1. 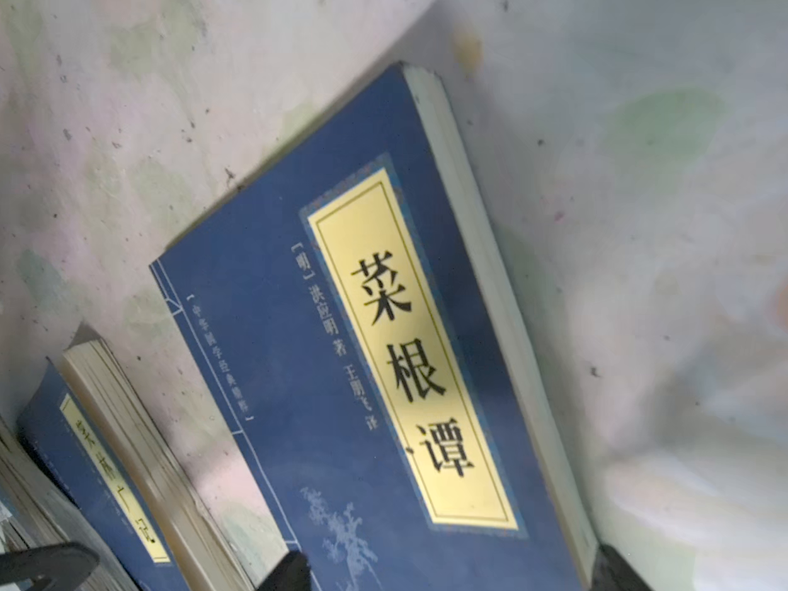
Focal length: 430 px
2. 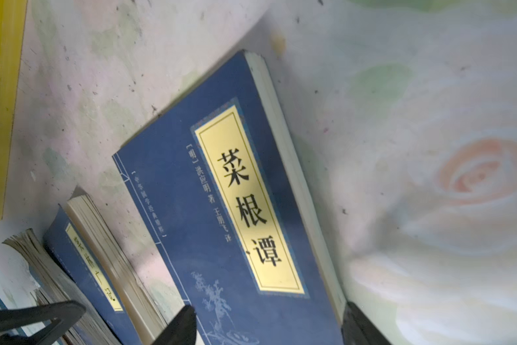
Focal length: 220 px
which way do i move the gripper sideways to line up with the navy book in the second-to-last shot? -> Left
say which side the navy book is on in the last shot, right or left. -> Left
